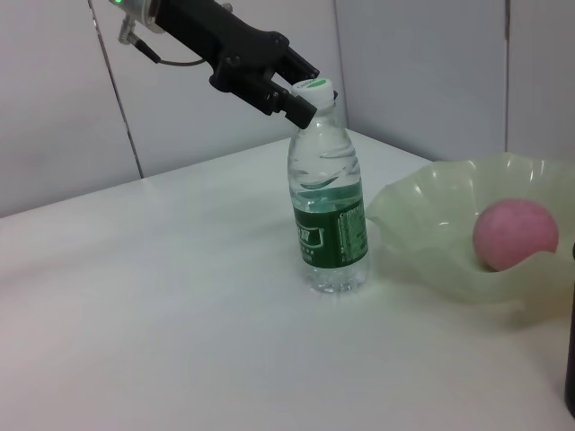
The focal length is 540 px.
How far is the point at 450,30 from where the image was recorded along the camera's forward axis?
62.2 cm

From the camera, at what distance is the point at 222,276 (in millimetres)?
539

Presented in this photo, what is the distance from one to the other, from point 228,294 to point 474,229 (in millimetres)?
228

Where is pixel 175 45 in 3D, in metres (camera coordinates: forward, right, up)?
(0.807, -0.174, 0.253)

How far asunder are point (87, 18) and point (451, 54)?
48.5 centimetres

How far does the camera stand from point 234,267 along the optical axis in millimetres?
552

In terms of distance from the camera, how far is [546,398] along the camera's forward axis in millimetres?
343

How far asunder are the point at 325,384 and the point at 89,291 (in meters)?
0.287

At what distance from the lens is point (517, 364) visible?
1.223ft

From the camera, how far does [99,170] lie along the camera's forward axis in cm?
82.6

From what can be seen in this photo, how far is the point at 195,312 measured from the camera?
48.9 centimetres

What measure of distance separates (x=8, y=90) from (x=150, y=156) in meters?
0.211

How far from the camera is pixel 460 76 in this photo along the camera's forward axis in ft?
2.068

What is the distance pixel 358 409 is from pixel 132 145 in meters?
0.606

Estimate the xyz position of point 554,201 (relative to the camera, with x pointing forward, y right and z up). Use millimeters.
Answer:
(510, 242, 14)

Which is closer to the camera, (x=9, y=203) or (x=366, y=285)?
(x=366, y=285)

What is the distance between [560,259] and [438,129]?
361 mm

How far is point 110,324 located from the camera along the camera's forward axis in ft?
1.614

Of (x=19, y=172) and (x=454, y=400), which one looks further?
(x=19, y=172)

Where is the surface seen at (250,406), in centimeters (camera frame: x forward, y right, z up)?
(37.5, -3.0, -13.0)

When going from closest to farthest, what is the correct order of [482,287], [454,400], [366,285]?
[454,400]
[482,287]
[366,285]

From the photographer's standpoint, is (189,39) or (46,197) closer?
(189,39)

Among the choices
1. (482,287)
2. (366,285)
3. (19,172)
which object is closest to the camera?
(482,287)
